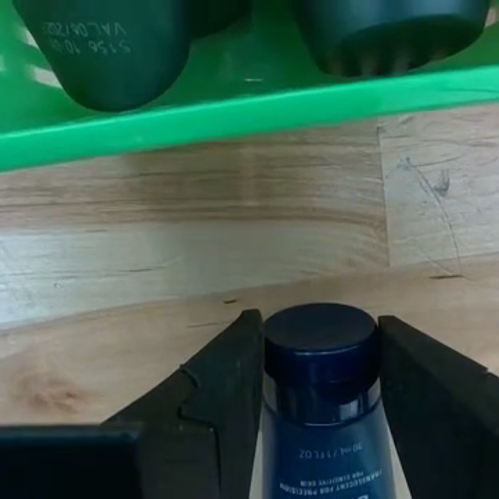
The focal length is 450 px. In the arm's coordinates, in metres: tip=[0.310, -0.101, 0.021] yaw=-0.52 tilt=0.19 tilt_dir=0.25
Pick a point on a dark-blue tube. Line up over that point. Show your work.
Dark-blue tube: pixel (319, 374)
Where the gripper would land: (319, 331)
Gap right in the picture: about -0.003 m
Gap up in the picture: about -0.007 m
Picture right, in the arm's axes = (cos(yaw), sin(yaw)) = (cos(-0.52), sin(-0.52)) = (0.868, -0.497)
Picture up, in the arm's axes = (-sin(yaw), cos(yaw)) = (0.497, 0.868)
Move = gap right * picture right + gap up * picture up = -0.003 * (0.868, -0.497) + (-0.007) * (0.497, 0.868) = (-0.006, -0.005) m
New position = tip + move = (0.310, -0.101) + (-0.006, -0.005) = (0.304, -0.106) m
Length of the move = sqrt((-0.006)^2 + (-0.005)^2) = 0.008 m
Lined up to begin with (within 0.02 m)? 0.008 < 0.02, so yes
